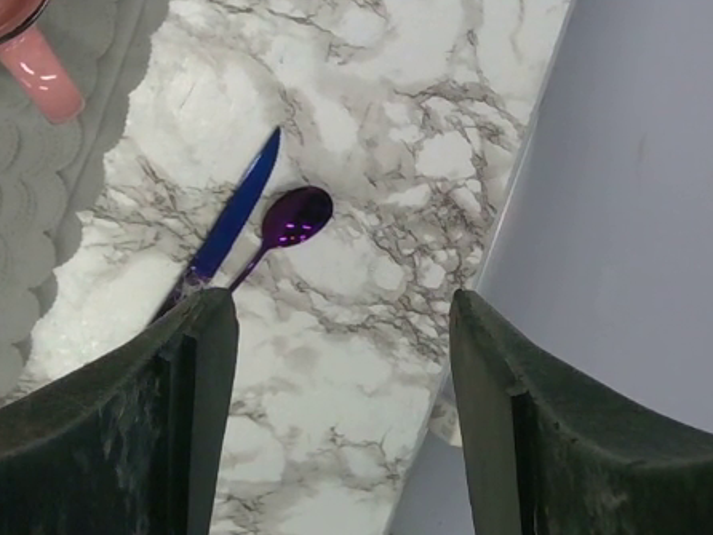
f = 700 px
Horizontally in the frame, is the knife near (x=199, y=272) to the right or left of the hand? Left
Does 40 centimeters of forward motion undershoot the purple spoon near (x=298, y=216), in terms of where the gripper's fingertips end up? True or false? False
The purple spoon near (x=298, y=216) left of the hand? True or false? True
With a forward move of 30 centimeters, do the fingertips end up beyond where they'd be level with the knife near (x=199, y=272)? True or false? True
